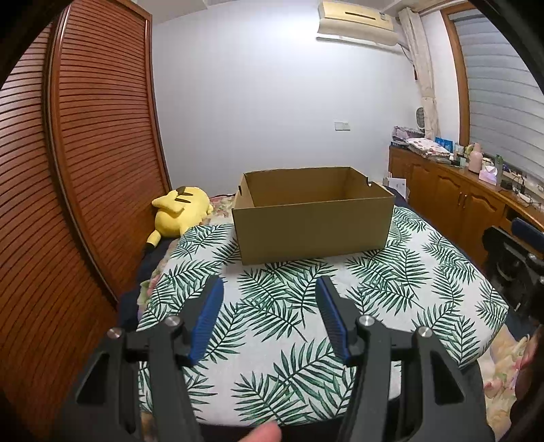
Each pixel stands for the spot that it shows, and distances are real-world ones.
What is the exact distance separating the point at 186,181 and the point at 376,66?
252.7cm

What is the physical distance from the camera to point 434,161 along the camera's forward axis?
1312 mm

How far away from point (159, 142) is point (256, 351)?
1.215 metres

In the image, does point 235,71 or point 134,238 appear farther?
point 235,71

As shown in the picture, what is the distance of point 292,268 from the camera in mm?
390

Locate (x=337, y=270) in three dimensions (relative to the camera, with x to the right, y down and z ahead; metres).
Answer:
(0.125, 0.085, 0.370)

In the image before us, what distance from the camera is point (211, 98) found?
1759mm

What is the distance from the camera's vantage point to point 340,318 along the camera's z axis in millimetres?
81

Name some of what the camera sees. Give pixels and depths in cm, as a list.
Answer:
- open cardboard box (313,226): 37.0 cm
- leaf-print bedspread (289,316): 29.4 cm

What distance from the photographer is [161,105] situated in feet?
5.719

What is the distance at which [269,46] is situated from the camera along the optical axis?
150.6 cm

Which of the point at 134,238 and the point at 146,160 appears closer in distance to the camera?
the point at 134,238

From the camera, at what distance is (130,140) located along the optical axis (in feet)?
2.525

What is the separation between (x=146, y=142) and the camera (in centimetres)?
92.1

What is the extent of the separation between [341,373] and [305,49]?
2371mm

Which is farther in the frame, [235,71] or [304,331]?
[235,71]

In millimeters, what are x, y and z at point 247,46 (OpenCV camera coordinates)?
(-228, -1778, 1494)

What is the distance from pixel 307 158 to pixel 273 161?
356mm
